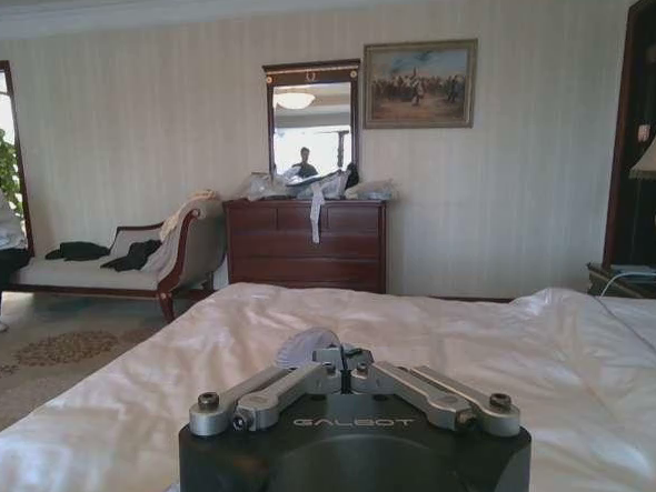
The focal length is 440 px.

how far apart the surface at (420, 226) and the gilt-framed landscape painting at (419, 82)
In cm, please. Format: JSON {"result_cm": 107}
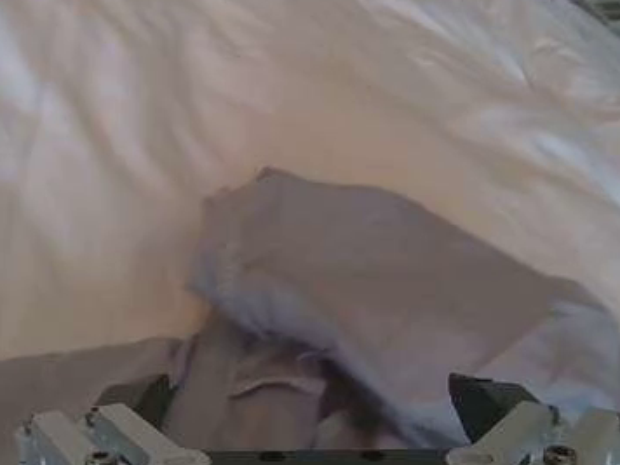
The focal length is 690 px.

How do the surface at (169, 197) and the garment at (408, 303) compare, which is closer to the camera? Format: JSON {"result": "garment at (408, 303)"}
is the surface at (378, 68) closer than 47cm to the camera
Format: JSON {"result": false}
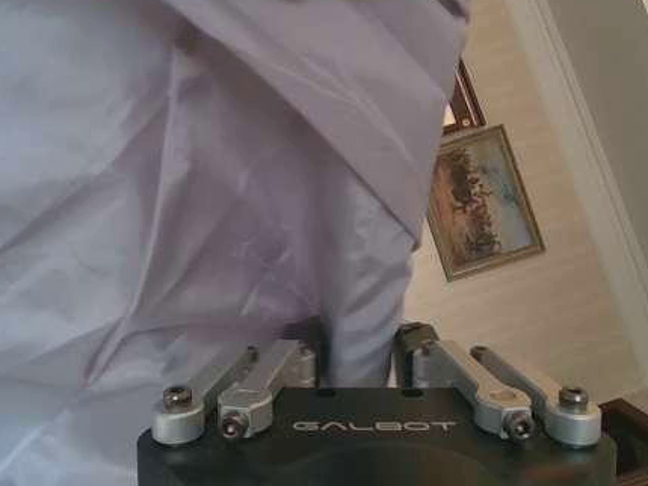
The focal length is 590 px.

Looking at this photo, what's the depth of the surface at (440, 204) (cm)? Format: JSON {"result_cm": 354}
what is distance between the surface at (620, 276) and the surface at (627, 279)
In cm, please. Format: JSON {"result_cm": 5}
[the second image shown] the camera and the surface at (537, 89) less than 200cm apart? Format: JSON {"result": true}
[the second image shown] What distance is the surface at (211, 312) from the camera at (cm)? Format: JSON {"result_cm": 29}
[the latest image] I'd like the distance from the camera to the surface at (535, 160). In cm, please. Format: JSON {"result_cm": 358}
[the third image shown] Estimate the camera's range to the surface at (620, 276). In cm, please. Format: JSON {"result_cm": 357}
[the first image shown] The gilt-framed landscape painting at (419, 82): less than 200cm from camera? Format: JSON {"result": false}
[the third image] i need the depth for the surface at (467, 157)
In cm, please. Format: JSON {"result_cm": 359}
